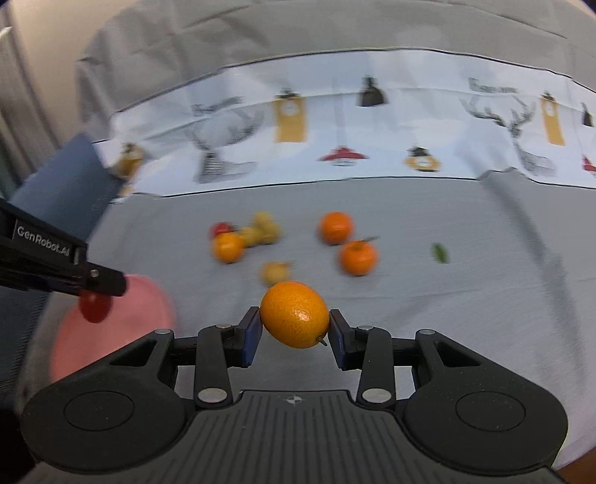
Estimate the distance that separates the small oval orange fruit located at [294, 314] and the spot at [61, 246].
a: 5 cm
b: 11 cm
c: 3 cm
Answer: b
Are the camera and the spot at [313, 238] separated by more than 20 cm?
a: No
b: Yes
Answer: b
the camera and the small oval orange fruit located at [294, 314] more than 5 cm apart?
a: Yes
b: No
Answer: a
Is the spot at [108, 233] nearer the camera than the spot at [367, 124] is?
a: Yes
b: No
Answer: a
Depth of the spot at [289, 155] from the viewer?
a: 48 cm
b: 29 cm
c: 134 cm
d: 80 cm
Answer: a
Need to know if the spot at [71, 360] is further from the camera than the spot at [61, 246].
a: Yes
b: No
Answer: a
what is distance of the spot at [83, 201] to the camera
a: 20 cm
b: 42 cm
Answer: b
